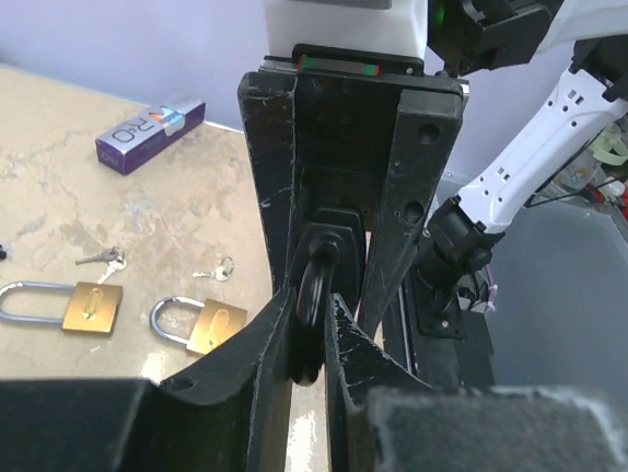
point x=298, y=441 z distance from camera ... 43.9 centimeters.
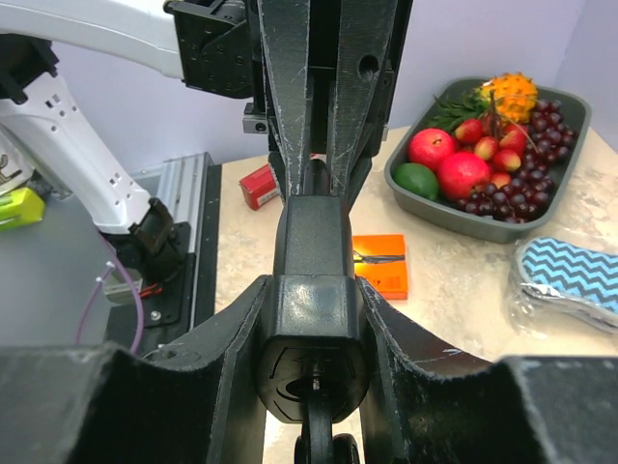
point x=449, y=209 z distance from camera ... 54.4 centimeters.
